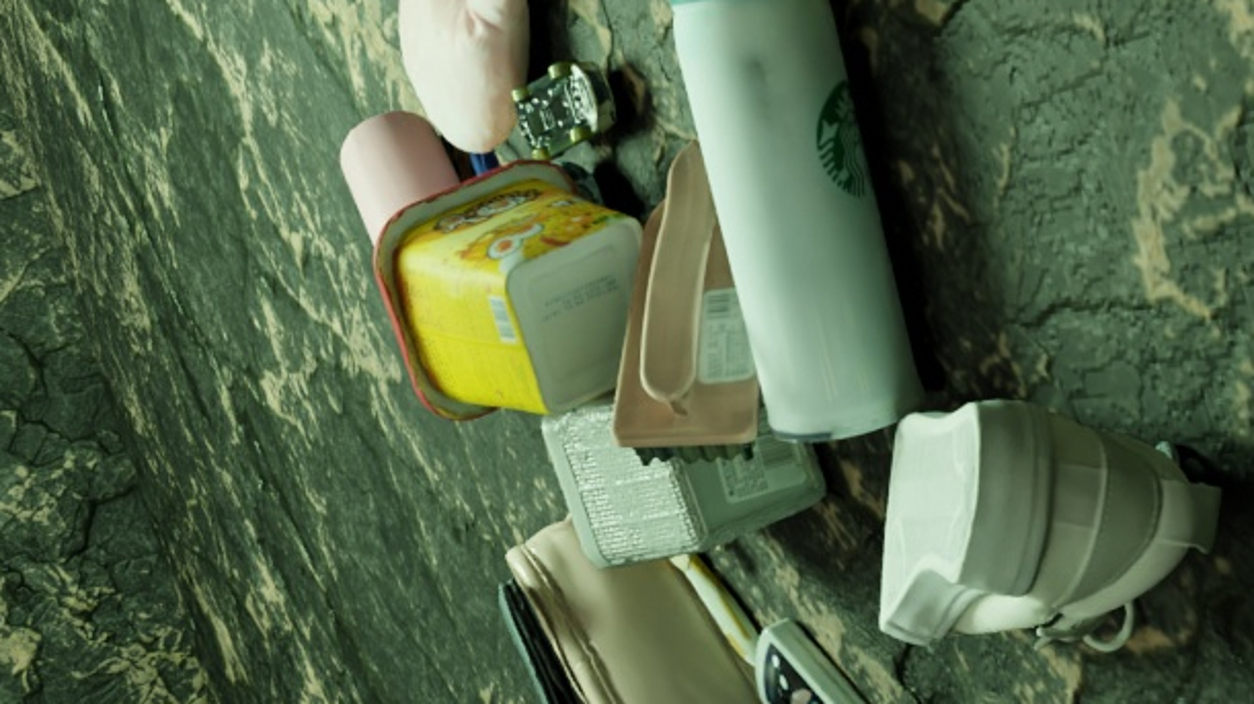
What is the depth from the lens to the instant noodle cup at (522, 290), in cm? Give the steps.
Edge pixels: (374, 271), (637, 271)
True size across the line of sight ~ 12.8 cm
Size in the image = 637 - 374 = 263 px
Focal length ~ 1880 px
Distance = focal length * true size / size in the image = 1880 * 12.8 / 263 = 91.5 cm
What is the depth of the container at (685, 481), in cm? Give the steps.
Edge pixels: (560, 492), (813, 451)
True size across the line of sight ~ 12.5 cm
Size in the image = sqrt((813 - 560)**2 + (492 - 451)**2) = 256 px
Distance = focal length * true size / size in the image = 1880 * 12.5 / 256 = 91.8 cm
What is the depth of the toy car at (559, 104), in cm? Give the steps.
Edge pixels: (515, 110), (615, 110)
True size across the line of sight ~ 5.2 cm
Size in the image = 615 - 515 = 100 px
Distance = focal length * true size / size in the image = 1880 * 5.2 / 100 = 97.8 cm
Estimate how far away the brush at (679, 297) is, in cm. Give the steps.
Edge pixels: (689, 145), (689, 447)
True size across the line of sight ~ 13.4 cm
Size in the image = 447 - 145 = 302 px
Distance = focal length * true size / size in the image = 1880 * 13.4 / 302 = 83.4 cm
